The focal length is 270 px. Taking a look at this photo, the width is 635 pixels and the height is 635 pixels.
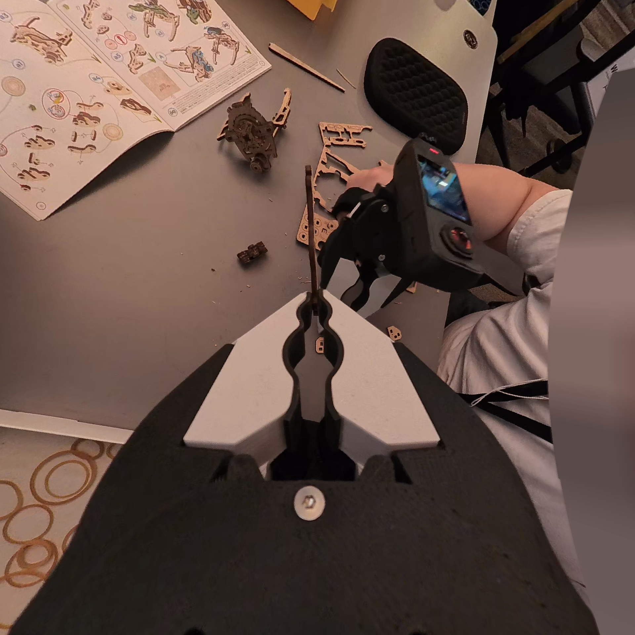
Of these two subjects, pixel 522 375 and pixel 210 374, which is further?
pixel 522 375

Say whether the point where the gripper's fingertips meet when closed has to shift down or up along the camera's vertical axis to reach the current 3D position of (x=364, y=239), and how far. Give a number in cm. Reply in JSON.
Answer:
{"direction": "up", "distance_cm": 5.0}

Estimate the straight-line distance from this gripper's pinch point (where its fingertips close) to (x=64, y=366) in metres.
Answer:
0.227

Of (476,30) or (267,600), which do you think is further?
(476,30)

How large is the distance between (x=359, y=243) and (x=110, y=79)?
0.278m

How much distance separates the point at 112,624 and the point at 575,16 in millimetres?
1528

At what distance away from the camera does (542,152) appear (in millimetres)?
1823

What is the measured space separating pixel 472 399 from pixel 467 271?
291 millimetres

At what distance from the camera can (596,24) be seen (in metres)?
2.303

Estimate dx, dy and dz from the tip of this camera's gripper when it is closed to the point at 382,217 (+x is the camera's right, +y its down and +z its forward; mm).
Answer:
(52, -65, 58)

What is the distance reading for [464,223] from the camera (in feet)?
0.537

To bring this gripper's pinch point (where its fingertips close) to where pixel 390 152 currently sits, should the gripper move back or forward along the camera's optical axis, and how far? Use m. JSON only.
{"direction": "forward", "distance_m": 0.231}

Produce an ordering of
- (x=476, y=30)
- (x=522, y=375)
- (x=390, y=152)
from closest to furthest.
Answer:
(x=522, y=375), (x=390, y=152), (x=476, y=30)

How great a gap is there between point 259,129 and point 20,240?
0.227 metres

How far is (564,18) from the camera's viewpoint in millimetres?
885

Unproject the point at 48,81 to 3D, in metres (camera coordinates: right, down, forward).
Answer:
(-0.226, -0.198, 0.224)

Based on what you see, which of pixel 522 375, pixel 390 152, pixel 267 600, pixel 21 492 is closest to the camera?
pixel 267 600

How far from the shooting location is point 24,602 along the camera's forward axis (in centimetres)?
19.6

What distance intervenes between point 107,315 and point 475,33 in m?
0.748

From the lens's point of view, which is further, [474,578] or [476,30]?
[476,30]

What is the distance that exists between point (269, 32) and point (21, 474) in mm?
514

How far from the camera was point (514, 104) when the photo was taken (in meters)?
1.121

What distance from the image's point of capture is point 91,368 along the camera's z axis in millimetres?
227

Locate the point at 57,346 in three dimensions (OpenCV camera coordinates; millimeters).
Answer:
(-215, 24, 220)

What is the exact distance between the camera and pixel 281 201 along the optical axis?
0.311 meters

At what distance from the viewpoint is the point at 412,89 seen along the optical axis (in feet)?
1.266

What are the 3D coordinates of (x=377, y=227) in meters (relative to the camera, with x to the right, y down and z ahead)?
(0.049, -0.073, 0.215)
